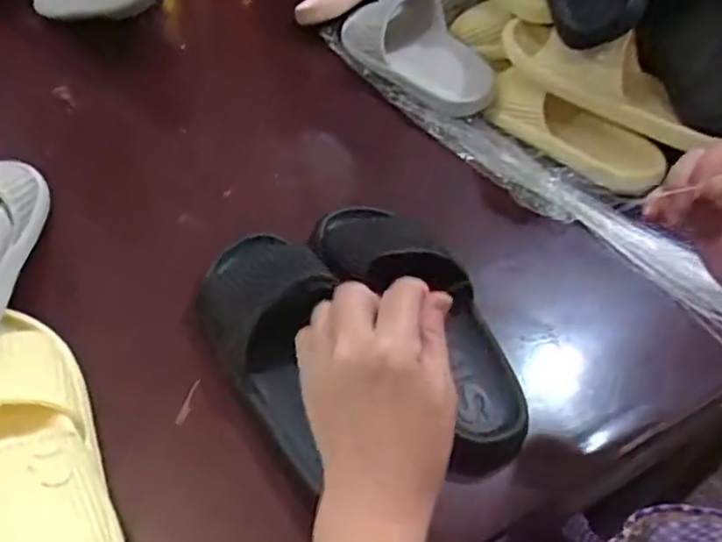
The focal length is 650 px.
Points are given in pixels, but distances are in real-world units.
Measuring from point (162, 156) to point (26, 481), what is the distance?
1.763 feet

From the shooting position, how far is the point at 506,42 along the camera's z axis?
2.481 ft

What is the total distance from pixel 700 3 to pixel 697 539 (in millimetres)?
566

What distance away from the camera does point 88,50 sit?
0.83m

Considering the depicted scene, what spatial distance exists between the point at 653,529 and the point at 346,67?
0.63 metres

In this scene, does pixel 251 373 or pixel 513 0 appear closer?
pixel 251 373

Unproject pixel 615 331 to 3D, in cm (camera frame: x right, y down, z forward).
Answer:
(23.6, 5.6, 60.5)

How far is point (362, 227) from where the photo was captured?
0.60 meters

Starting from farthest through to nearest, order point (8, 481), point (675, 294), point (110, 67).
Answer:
point (110, 67), point (675, 294), point (8, 481)

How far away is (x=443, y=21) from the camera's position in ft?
2.79

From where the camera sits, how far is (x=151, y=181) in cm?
84.9

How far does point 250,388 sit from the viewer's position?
51.1 centimetres

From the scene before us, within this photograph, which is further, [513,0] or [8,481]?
[513,0]

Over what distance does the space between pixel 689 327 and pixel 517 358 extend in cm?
15.5

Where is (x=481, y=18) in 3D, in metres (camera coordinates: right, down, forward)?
(0.155, -0.323, 0.839)

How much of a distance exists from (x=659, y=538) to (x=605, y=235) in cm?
35.3

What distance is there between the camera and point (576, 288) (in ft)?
2.03

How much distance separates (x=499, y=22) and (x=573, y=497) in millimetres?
584

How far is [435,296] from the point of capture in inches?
14.35

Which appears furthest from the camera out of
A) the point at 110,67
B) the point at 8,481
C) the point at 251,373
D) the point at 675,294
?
the point at 110,67

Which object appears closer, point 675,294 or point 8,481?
point 8,481

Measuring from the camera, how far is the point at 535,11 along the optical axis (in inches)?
28.85

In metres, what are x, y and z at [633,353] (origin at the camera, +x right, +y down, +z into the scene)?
(0.250, 0.075, 0.601)
